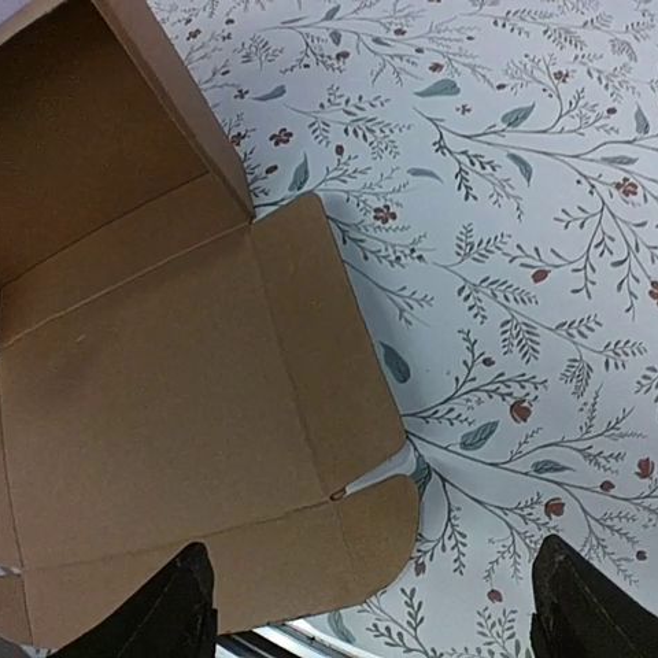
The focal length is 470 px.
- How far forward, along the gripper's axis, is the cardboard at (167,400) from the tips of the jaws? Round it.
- approximately 0.16 m
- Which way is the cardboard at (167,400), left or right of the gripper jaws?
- left
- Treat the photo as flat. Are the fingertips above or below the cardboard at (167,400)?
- below
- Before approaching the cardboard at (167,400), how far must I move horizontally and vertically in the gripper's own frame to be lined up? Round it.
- left 0.12 m / down 0.07 m
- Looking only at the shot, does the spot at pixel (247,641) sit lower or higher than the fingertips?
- lower
